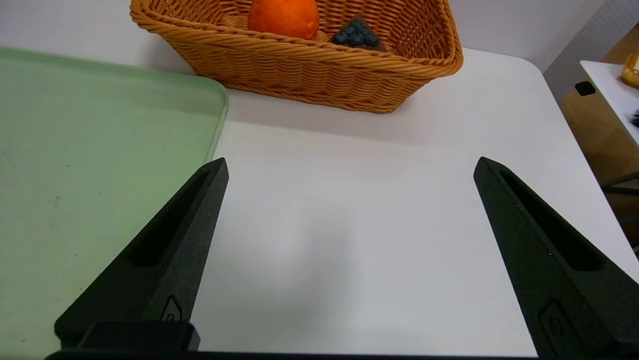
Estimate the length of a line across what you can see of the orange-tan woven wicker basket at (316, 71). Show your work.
Real span ≈ 26.3 cm
Opposite edges: (181, 56), (462, 56)
Apparent span = 462 - 181 = 281 px
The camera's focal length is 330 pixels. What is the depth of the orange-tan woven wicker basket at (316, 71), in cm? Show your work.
Depth = focal length * real span / apparent span = 330 * 26.3 / 281 = 30.9 cm
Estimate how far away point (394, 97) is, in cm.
33.3
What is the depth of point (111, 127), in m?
0.30
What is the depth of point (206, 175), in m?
0.11
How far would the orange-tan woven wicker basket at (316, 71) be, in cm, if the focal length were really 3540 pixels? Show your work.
Depth = focal length * real span / apparent span = 3540 * 26.3 / 281 = 331.3 cm
